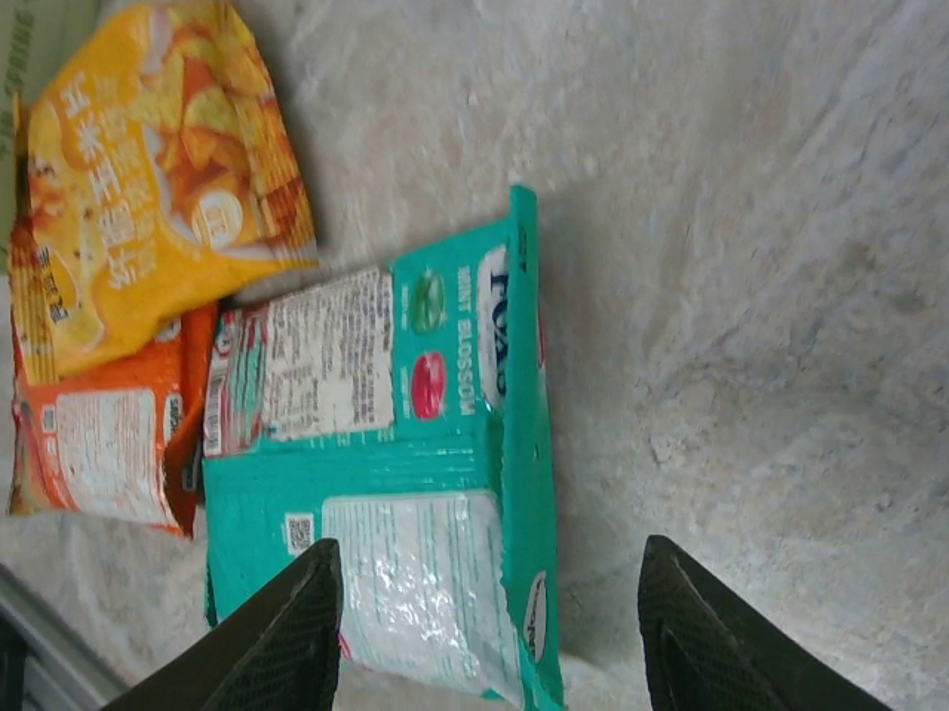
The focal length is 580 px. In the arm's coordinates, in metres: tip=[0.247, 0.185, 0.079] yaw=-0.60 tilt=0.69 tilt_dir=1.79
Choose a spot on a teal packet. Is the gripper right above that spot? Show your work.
Teal packet: pixel (395, 488)
Spot straight below the gripper: (628, 486)
Gap right in the picture ≈ -0.055 m
Gap up in the picture ≈ 0.000 m
Picture right, in the arm's axes = (cos(yaw), sin(yaw)) = (cos(-0.60), sin(-0.60)) = (0.825, -0.565)
Picture up, in the arm's axes = (-sin(yaw), cos(yaw)) = (0.565, 0.825)
Move = gap right · picture right + gap up · picture up = -0.055 · (0.825, -0.565) + 0.000 · (0.565, 0.825) = (-0.045, 0.031) m
New position = tip + move = (0.247, 0.185) + (-0.045, 0.031) = (0.202, 0.216) m
Distance to move = √((-0.045)² + 0.031²) = 0.055 m
Lined up (within 0.02 m)? 0.055 ≥ 0.02, so no
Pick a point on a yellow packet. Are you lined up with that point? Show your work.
Yellow packet: pixel (163, 193)
Spot straight below the gripper: (628, 486)
Gap right in the picture ≈ -0.163 m
Gap up in the picture ≈ 0.097 m
Picture right, in the arm's axes = (cos(yaw), sin(yaw)) = (cos(-0.60), sin(-0.60)) = (0.825, -0.565)
Picture up, in the arm's axes = (-sin(yaw), cos(yaw)) = (0.565, 0.825)
Move = gap right · picture right + gap up · picture up = -0.163 · (0.825, -0.565) + 0.097 · (0.565, 0.825) = (-0.080, 0.172) m
New position = tip + move = (0.247, 0.185) + (-0.080, 0.172) = (0.167, 0.357) m
Distance to move = √((-0.080)² + 0.172²) = 0.190 m
Lined up (within 0.02 m)? 0.190 ≥ 0.02, so no
